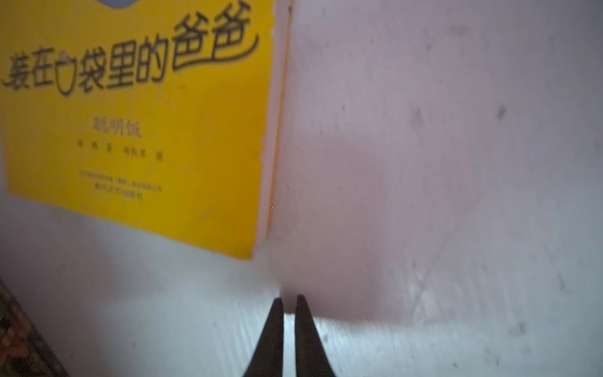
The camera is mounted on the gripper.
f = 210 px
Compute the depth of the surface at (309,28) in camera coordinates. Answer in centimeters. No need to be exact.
8 centimeters

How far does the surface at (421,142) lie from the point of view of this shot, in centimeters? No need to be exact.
8 centimeters

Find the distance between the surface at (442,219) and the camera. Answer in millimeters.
79 millimeters

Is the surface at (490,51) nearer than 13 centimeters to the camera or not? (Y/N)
Y

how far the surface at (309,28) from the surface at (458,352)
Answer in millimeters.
132 millimeters

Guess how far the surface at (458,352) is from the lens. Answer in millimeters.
85 millimeters

